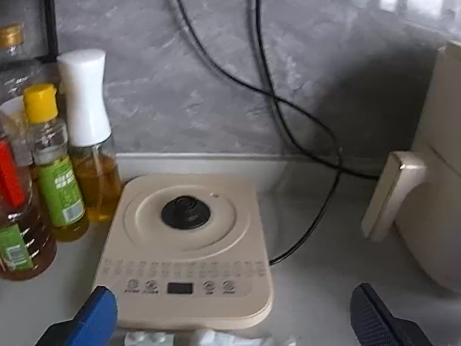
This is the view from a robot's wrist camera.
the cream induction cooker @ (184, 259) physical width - 17.0 centimeters
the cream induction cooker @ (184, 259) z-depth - 32.9 centimeters
